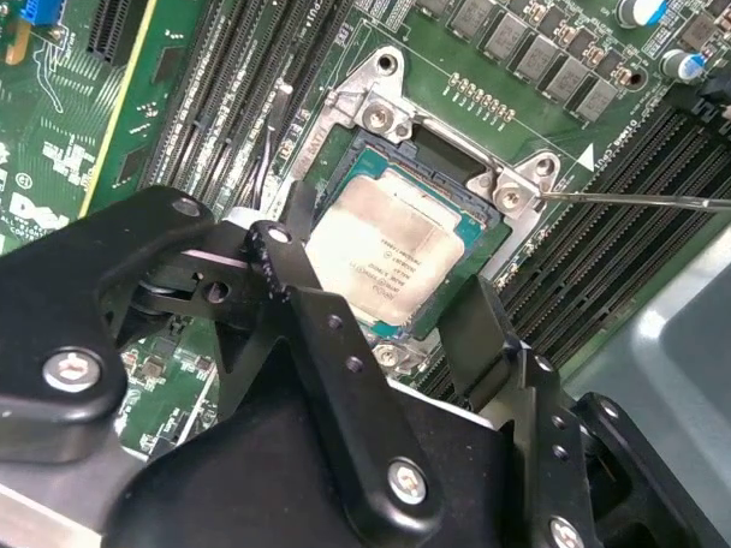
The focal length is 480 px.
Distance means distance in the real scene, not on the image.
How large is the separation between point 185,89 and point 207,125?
0.44 inches

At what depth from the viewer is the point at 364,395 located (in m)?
0.074

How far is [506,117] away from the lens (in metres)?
0.140

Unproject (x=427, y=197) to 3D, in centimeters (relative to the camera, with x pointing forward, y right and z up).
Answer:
(14.6, 1.9, 2.3)

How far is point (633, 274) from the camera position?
163 millimetres

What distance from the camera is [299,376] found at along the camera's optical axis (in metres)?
0.080

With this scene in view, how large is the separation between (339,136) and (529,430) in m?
0.097

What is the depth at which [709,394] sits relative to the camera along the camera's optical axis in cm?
13.9

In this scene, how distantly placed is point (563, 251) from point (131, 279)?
13.2cm

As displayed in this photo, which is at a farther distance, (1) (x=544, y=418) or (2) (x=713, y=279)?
(2) (x=713, y=279)

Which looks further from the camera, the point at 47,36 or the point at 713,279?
the point at 713,279

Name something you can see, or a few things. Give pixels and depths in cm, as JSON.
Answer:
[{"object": "cpu", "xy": [388, 246], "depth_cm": 15.0}, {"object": "open motherboard socket", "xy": [376, 109], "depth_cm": 13.4}]

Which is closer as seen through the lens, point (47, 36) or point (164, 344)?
point (47, 36)

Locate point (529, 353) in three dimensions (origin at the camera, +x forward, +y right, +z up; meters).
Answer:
(0.121, 0.041, -0.020)

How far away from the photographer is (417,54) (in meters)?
0.132

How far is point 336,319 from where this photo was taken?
0.089 m

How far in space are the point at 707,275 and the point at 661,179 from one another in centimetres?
3.9

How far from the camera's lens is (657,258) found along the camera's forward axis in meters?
0.161
